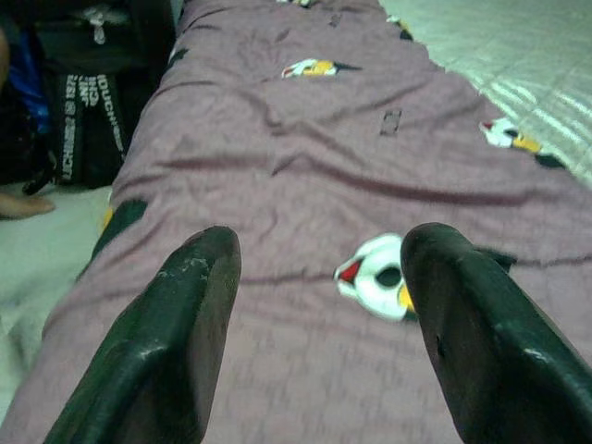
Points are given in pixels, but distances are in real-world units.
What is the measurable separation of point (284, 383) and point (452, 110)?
1.467ft

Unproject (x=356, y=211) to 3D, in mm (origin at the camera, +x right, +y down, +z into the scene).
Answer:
(53, -9, 345)

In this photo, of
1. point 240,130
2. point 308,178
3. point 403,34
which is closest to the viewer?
point 308,178

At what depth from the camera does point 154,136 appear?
48.2 cm

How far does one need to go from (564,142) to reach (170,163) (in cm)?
52.5

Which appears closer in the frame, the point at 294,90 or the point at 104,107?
the point at 294,90

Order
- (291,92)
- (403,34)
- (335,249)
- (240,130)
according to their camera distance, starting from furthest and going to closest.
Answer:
1. (403,34)
2. (291,92)
3. (240,130)
4. (335,249)

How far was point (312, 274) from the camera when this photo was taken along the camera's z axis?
293mm

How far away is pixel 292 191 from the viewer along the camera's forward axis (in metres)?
0.377

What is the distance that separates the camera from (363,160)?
42.3 cm

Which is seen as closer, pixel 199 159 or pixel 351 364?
pixel 351 364

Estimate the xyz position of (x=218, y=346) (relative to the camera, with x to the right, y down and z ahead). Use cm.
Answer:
(-1.7, 2.7, 8.1)

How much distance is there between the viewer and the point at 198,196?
38.0cm

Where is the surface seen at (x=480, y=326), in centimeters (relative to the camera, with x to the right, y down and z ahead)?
(3.0, 1.8, 6.3)

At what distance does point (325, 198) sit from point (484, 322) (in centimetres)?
30.4

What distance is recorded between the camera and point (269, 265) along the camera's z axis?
0.304m

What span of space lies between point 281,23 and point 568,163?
0.645 meters

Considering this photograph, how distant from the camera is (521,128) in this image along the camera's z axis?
21.71 inches

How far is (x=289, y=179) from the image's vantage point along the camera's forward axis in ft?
1.288

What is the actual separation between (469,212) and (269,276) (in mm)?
209

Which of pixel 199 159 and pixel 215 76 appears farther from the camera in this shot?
pixel 215 76

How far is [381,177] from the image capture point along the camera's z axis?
1.304 feet

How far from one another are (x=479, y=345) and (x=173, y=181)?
0.386 meters
